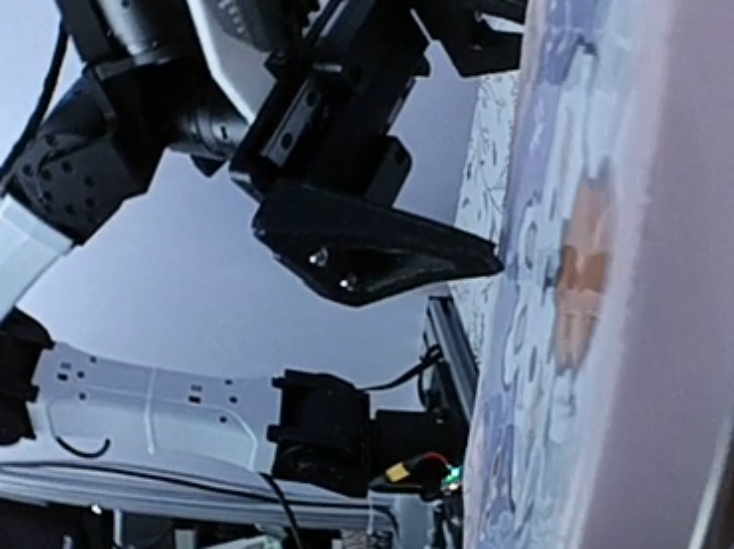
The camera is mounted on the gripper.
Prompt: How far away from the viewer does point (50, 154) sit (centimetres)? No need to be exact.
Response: 31

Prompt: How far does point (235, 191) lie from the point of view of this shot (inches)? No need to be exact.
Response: 27

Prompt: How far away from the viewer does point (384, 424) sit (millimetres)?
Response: 527

